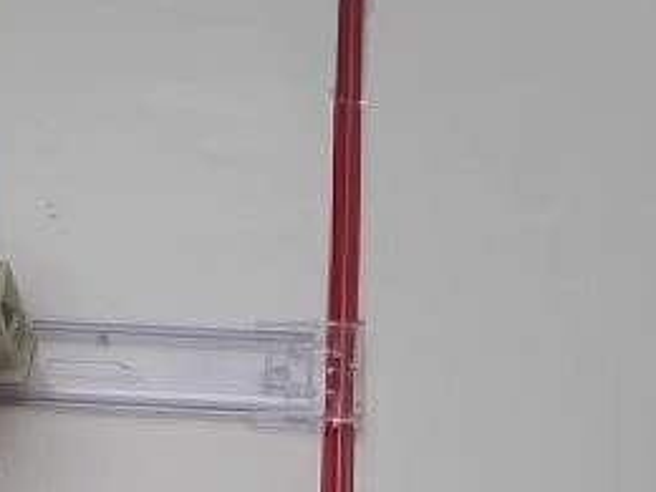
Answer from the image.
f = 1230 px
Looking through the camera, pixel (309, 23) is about 463 mm away.
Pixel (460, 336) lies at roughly 371 mm from the camera.
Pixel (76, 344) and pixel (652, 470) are 167 mm apart.
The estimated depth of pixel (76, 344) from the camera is 365 mm.
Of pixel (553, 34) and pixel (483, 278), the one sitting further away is pixel (553, 34).
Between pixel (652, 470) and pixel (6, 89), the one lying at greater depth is pixel (6, 89).
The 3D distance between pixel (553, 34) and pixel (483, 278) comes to 120 mm.
